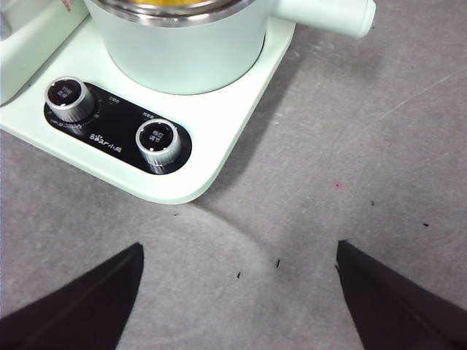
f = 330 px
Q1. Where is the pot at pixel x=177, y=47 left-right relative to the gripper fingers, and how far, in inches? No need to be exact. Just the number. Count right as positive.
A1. -2

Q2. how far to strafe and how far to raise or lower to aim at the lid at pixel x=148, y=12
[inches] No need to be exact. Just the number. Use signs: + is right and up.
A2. [-2, 4]

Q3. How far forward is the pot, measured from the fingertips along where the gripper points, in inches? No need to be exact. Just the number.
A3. 6

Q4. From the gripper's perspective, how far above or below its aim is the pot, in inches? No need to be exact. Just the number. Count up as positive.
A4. 3

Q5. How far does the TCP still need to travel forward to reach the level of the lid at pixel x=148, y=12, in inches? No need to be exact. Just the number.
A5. 5

